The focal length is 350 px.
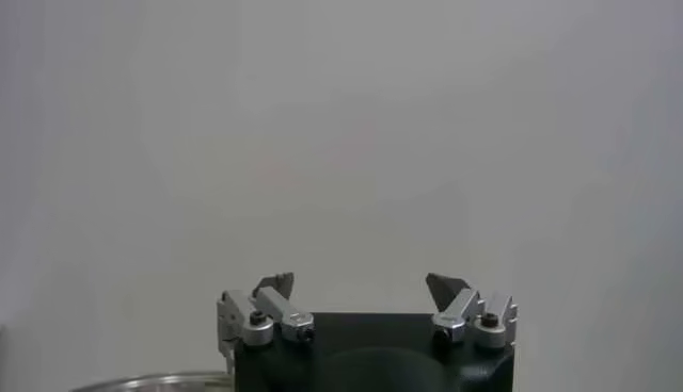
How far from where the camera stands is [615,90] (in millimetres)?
551

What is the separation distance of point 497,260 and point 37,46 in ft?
3.173

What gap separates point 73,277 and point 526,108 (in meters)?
0.881

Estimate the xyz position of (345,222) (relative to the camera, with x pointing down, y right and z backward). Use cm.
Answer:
(4.2, 0.0, -59.8)

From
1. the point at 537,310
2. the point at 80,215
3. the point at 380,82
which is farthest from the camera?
the point at 80,215

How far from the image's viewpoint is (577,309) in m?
0.518

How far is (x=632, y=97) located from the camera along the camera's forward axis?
1.791 ft

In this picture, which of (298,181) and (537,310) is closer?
(537,310)

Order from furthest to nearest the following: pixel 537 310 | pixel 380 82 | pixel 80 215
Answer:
pixel 80 215 > pixel 380 82 > pixel 537 310

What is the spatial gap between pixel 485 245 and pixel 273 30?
21.15 inches

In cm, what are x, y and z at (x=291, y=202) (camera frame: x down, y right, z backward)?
(0.9, -9.5, -61.8)

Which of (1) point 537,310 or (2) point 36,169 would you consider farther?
(2) point 36,169

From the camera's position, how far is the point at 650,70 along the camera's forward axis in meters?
0.547

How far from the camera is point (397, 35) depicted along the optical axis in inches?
24.22

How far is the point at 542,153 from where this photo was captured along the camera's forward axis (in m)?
0.558

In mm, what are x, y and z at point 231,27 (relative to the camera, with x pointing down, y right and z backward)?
(-327, -219, -665)

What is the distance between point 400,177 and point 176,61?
1.610ft

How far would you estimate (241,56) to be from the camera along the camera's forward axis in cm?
65.9

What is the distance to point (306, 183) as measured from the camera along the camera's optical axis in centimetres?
61.9

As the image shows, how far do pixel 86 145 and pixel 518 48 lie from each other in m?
0.836

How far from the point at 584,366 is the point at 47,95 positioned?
3.598ft

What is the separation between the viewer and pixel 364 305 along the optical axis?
574 mm

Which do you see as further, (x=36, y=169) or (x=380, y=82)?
(x=36, y=169)
